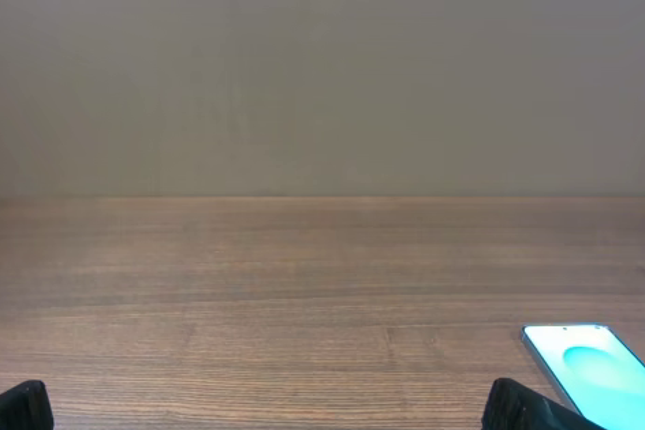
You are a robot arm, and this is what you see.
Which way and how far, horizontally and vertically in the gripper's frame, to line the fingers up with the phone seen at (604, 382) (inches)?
Right 10 in, down 6 in
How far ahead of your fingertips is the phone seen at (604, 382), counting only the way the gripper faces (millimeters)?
169 mm
